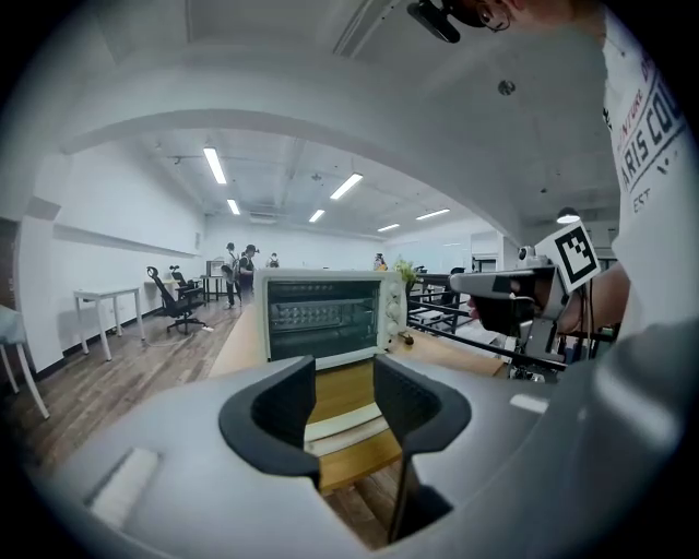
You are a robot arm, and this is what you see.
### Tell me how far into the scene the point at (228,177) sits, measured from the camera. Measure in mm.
3462 mm.

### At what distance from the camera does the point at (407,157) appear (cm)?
141.9 cm.

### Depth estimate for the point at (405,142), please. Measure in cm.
138.6 cm.

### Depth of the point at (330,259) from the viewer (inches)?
241.6 in.

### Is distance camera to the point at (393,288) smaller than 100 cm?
Yes.

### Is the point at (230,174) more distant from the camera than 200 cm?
Yes.

